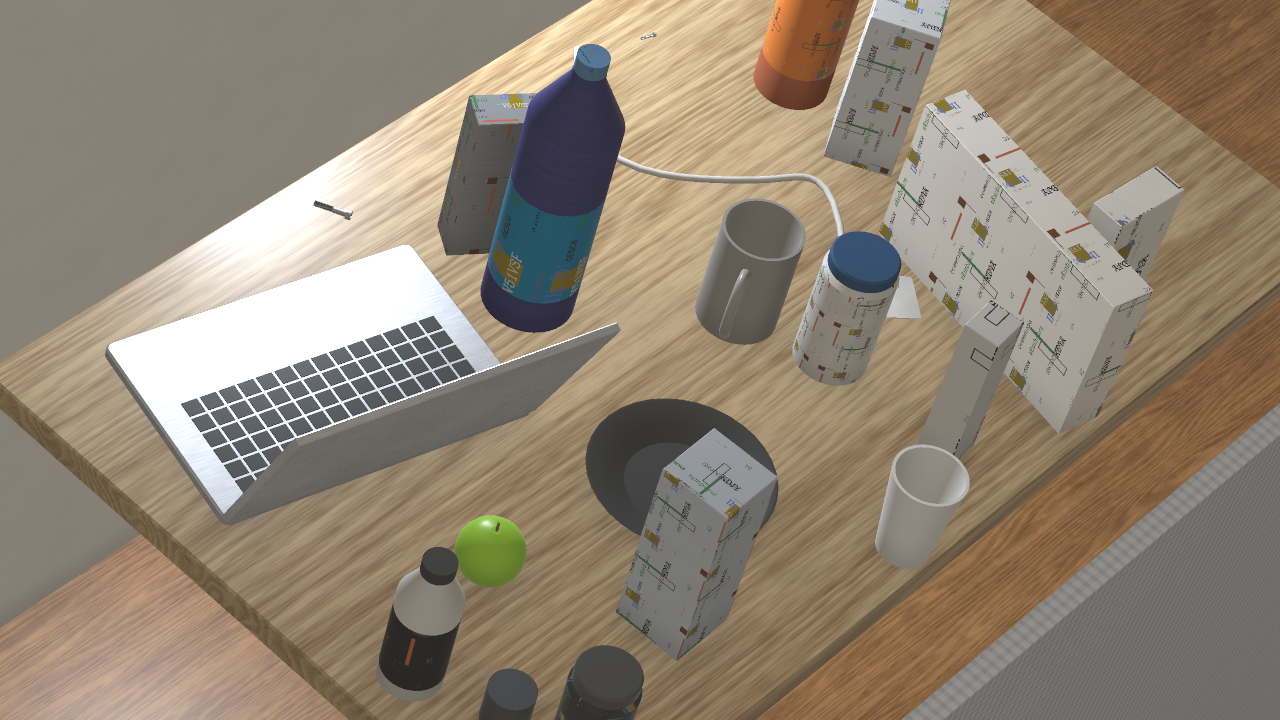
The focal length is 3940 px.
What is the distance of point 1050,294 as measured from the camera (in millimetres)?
3593

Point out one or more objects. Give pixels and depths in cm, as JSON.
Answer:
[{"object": "mug", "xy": [750, 271], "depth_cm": 357.3}, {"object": "cylinder", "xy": [509, 696], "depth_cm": 326.4}]

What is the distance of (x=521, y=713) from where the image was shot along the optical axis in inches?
128.43

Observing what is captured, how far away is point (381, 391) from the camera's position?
11.469 ft

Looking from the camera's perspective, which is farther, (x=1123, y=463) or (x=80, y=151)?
(x=1123, y=463)

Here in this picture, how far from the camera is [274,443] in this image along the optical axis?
343.0 centimetres

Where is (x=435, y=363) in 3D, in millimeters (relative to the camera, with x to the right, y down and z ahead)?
(-183, 3, 3531)

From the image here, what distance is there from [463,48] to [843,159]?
0.452 meters

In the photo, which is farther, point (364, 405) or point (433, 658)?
point (364, 405)

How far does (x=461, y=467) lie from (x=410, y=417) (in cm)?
18.7

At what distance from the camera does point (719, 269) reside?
141.56 inches

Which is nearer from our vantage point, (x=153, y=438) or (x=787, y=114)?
(x=153, y=438)

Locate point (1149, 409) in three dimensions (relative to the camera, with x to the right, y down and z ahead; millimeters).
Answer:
(598, 58, 4622)

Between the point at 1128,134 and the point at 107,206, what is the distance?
1028mm

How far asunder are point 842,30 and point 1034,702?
96.9 cm

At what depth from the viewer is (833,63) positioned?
3842 millimetres

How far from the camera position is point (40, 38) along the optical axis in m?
3.393

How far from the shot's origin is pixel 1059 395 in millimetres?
3631
